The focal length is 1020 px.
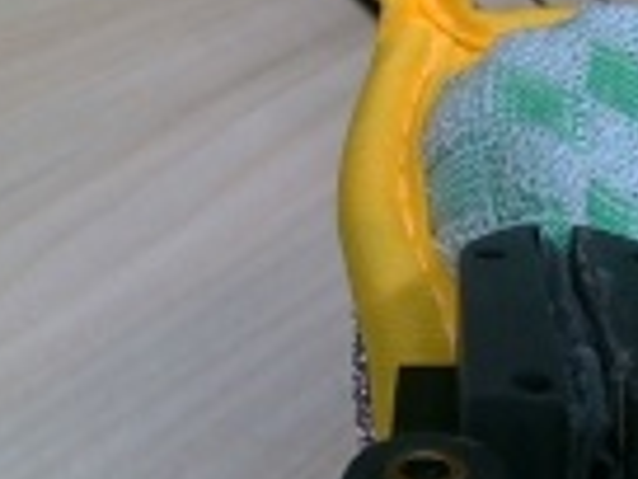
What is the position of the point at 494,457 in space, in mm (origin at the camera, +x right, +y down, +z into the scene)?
(13, 16, 73)

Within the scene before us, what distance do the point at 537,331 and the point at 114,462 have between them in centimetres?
16.4

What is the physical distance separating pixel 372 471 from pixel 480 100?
7.1 centimetres

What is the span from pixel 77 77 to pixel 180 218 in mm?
55

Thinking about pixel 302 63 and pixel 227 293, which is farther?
pixel 302 63

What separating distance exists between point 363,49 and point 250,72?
3.6 centimetres

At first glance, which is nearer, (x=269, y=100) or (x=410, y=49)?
(x=410, y=49)

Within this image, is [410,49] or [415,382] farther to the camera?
[410,49]

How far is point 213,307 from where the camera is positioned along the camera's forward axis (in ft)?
0.842

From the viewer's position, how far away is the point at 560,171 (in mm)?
128

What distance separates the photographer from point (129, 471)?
0.760ft

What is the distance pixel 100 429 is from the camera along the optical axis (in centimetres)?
23.7

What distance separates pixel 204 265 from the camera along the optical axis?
0.263 metres

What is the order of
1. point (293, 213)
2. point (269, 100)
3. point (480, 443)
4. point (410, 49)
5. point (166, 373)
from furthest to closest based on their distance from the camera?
point (269, 100), point (293, 213), point (166, 373), point (410, 49), point (480, 443)

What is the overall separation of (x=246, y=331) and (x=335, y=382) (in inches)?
1.00

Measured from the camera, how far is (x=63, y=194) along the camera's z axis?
0.272m

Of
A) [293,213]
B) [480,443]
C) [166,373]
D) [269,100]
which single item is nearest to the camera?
[480,443]

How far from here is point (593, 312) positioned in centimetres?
9.3

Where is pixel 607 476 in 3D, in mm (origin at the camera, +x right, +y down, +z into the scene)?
(23, 19, 80)

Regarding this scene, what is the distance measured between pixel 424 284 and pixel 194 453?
128 mm

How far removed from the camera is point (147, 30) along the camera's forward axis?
0.307m

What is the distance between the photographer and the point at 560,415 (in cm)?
7.8

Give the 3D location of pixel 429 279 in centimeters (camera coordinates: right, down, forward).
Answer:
(1.3, 0.5, 12.1)
